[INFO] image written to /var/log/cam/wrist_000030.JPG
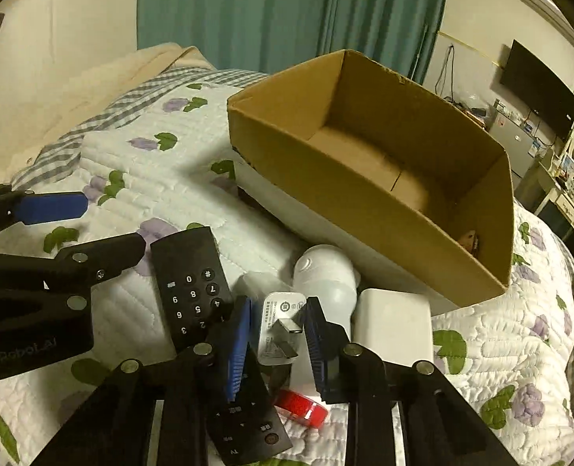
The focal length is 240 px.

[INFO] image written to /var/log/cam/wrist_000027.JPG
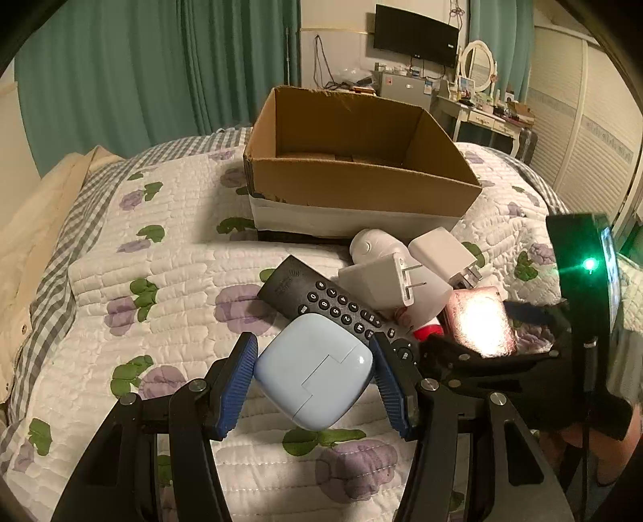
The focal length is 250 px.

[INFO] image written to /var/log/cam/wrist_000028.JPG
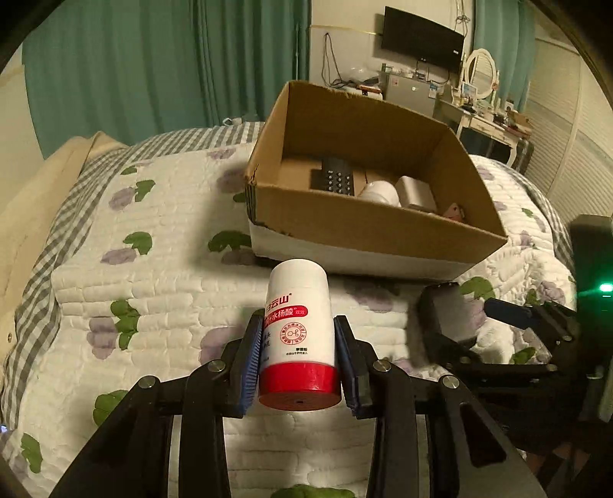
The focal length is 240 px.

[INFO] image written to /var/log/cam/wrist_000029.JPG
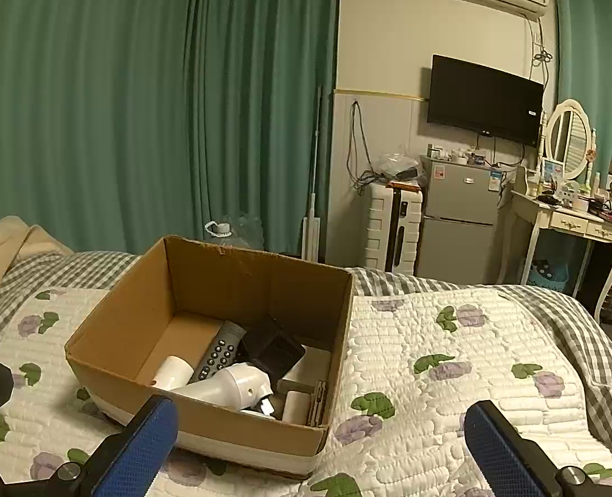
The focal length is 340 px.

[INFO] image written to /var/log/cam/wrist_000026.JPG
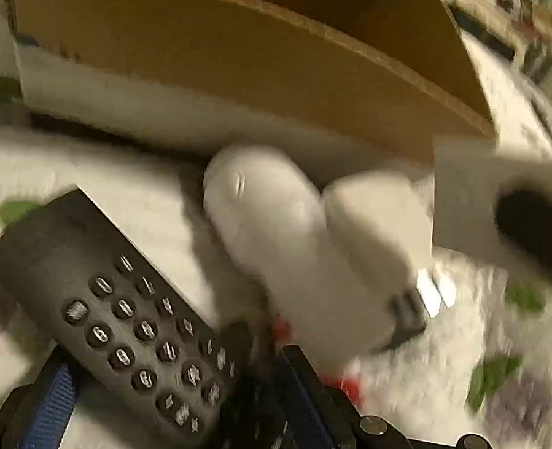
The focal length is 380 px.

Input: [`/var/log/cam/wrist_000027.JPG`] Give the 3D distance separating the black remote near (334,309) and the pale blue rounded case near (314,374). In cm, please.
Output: About 7.0 cm
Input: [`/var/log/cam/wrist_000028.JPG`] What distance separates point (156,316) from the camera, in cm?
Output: About 15.0 cm
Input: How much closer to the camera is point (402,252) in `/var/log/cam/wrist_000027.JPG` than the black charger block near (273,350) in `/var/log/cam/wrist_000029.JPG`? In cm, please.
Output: 11.2 cm
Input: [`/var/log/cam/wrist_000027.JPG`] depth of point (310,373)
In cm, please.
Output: About 9.6 cm
